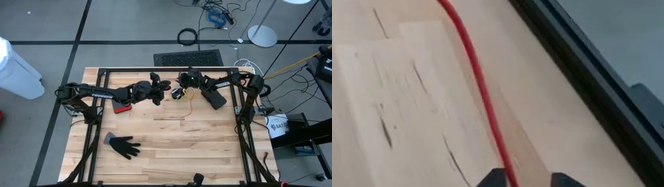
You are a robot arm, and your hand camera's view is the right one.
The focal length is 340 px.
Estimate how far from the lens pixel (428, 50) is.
23 cm
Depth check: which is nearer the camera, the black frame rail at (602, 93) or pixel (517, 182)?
pixel (517, 182)
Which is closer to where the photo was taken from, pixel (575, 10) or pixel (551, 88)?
pixel (551, 88)
